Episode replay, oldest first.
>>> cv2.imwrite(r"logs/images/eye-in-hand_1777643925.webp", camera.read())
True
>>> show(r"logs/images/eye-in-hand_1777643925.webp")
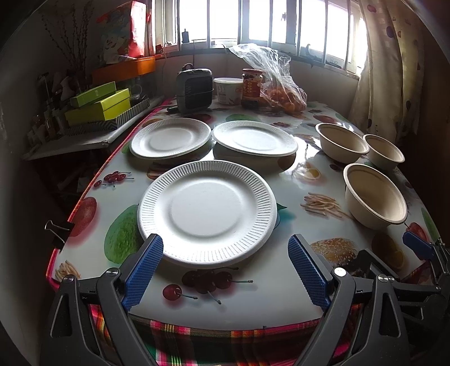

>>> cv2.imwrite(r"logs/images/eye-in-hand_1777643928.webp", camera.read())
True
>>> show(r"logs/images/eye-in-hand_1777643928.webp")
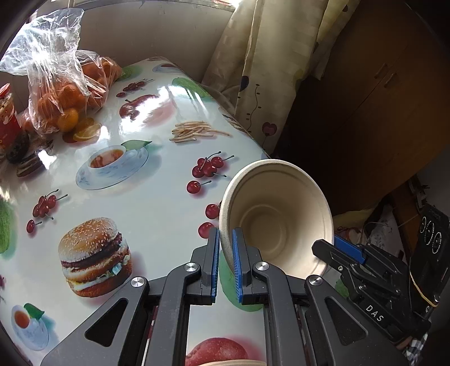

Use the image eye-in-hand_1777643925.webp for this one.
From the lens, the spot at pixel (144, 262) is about 8.3 centimeters away.
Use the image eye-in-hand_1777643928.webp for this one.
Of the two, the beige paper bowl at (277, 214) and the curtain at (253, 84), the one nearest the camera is the beige paper bowl.
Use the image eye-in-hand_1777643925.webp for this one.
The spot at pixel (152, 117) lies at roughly 46.5 centimeters from the camera.
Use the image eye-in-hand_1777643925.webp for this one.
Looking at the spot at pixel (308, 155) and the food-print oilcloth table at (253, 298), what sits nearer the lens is the food-print oilcloth table at (253, 298).
